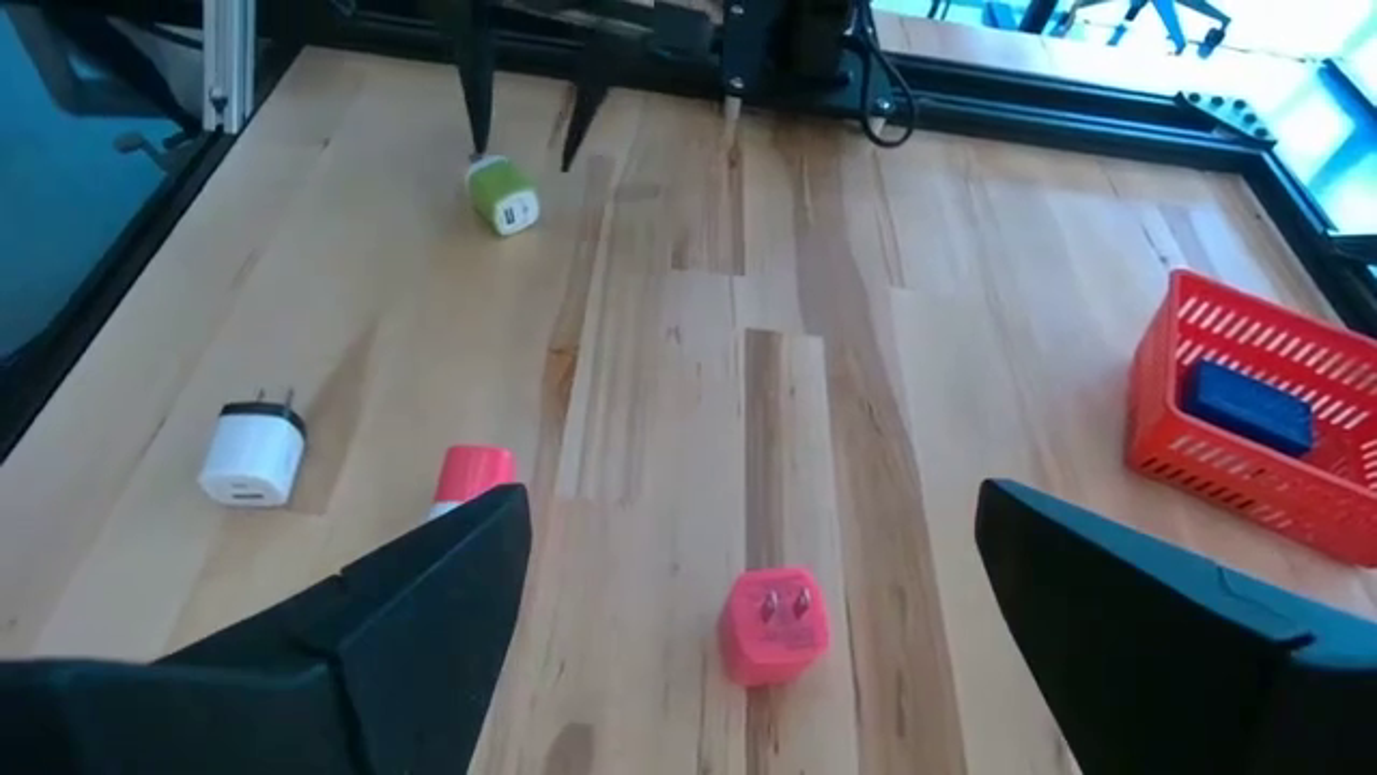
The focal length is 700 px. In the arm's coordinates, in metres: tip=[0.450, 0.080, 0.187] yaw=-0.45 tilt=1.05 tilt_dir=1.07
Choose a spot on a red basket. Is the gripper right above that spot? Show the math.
Red basket: pixel (1307, 494)
Spot straight below the gripper: (687, 765)
Gap right in the picture ≈ 0.287 m
Gap up in the picture ≈ 0.112 m
Picture right, in the arm's axes = (cos(yaw), sin(yaw)) = (cos(-0.45), sin(-0.45)) = (0.900, -0.435)
Picture up, in the arm's axes = (-sin(yaw), cos(yaw)) = (0.435, 0.900)
Move = gap right × picture right + gap up × picture up = 0.287 × (0.900, -0.435) + 0.112 × (0.435, 0.900) = (0.307, -0.024) m
New position = tip + move = (0.450, 0.080) + (0.307, -0.024) = (0.757, 0.056) m
Distance to move = √(0.307² + (-0.024)²) = 0.308 m
Lined up (within 0.02 m)? 0.308 ≥ 0.02, so no
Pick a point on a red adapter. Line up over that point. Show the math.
Red adapter: pixel (771, 625)
Spot straight below the gripper: (687, 765)
Gap right in the picture ≈ 0.028 m
Gap up in the picture ≈ 0.039 m
Picture right, in the arm's axes = (cos(yaw), sin(yaw)) = (cos(-0.45), sin(-0.45)) = (0.900, -0.435)
Picture up, in the arm's axes = (-sin(yaw), cos(yaw)) = (0.435, 0.900)
Move = gap right × picture right + gap up × picture up = 0.028 × (0.900, -0.435) + 0.039 × (0.435, 0.900) = (0.042, 0.023) m
New position = tip + move = (0.450, 0.080) + (0.042, 0.023) = (0.492, 0.103) m
Distance to move = √(0.042² + 0.023²) = 0.048 m
Lined up before the move (within 0.02 m)? 0.048 ≥ 0.02, so no
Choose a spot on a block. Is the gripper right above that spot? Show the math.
Block: pixel (1231, 399)
Spot straight below the gripper: (687, 765)
Gap right in the picture ≈ 0.297 m
Gap up in the picture ≈ 0.182 m
Picture right, in the arm's axes = (cos(yaw), sin(yaw)) = (cos(-0.45), sin(-0.45)) = (0.900, -0.435)
Picture up, in the arm's axes = (-sin(yaw), cos(yaw)) = (0.435, 0.900)
Move = gap right × picture right + gap up × picture up = 0.297 × (0.900, -0.435) + 0.182 × (0.435, 0.900) = (0.346, 0.035) m
New position = tip + move = (0.450, 0.080) + (0.346, 0.035) = (0.796, 0.115) m
Distance to move = √(0.346² + 0.035²) = 0.348 m
Lined up (within 0.02 m)? 0.348 ≥ 0.02, so no
